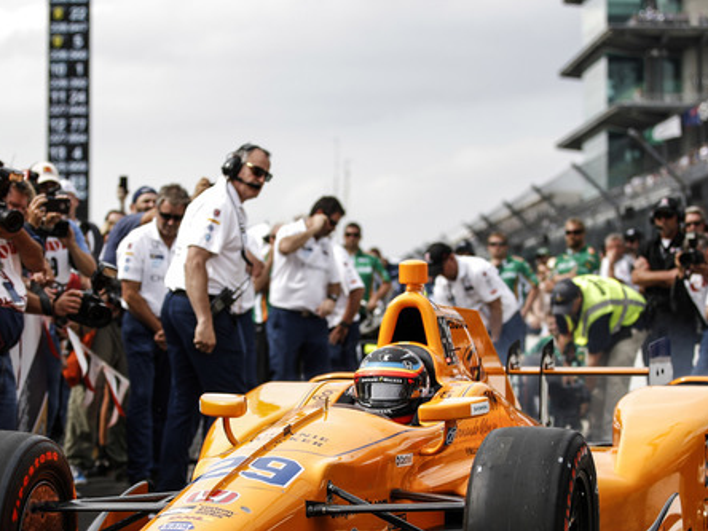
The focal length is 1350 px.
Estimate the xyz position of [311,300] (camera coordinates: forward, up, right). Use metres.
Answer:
(9.80, -0.26, -0.31)

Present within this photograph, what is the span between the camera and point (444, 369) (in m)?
6.04

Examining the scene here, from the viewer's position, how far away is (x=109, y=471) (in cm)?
1050

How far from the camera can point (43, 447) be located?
4891mm

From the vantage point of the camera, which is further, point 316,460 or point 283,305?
point 283,305

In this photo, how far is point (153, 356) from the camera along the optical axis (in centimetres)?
888

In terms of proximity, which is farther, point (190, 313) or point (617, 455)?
point (190, 313)

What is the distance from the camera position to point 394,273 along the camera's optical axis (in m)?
22.0

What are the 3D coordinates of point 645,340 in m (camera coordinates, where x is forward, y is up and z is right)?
(11.43, -0.63, 2.45)

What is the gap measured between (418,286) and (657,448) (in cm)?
149

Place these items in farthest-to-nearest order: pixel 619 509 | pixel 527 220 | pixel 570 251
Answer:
pixel 527 220 → pixel 570 251 → pixel 619 509

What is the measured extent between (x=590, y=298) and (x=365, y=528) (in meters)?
6.92

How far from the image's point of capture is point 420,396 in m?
5.42

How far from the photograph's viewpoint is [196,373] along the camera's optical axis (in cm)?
758

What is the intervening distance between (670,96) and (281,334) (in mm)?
65945

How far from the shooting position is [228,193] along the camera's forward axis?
7.69 meters

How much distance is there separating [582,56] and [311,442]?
74.5m

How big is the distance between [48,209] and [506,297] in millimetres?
4700

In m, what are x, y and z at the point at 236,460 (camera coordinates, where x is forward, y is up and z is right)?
(4.64, -0.67, -0.41)

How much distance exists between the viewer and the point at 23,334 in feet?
26.5

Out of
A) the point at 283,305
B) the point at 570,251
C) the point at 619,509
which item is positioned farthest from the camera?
the point at 570,251

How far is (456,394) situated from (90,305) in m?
3.18

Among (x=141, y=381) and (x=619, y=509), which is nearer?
(x=619, y=509)
